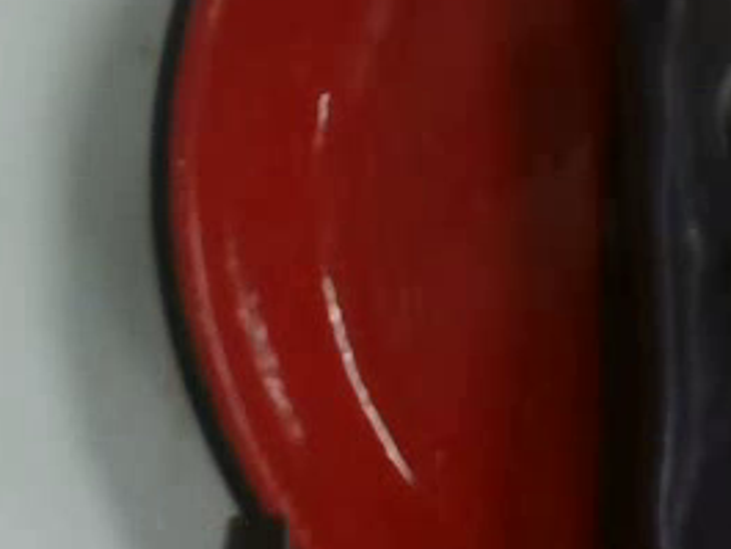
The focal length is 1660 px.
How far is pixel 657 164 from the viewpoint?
28.4cm

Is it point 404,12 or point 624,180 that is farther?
point 404,12

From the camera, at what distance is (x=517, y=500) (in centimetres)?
29.7

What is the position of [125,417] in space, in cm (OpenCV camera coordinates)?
(-4.4, 2.6, 30.5)

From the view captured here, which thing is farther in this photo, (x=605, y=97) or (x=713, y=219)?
(x=605, y=97)

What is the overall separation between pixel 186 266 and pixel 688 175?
0.086 meters

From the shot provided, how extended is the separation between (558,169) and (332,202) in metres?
0.044

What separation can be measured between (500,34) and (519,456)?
83 mm

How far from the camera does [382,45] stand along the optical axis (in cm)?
32.1

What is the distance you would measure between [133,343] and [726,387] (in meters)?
0.109

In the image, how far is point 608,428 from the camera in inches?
11.46

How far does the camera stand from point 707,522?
262mm

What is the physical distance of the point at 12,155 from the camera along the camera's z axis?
31.9 centimetres

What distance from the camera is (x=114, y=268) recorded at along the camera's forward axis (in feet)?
1.026

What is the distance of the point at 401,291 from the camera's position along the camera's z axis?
30.8 cm

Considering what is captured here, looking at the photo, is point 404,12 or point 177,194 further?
point 404,12

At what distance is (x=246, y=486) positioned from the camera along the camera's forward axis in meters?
0.267

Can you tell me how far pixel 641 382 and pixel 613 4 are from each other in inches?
2.84

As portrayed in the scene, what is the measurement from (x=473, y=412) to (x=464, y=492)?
15 mm

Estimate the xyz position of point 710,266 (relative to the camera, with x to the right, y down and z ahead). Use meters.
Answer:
(0.057, -0.001, 0.276)

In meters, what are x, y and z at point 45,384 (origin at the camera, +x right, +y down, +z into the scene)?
(-0.059, 0.020, 0.306)
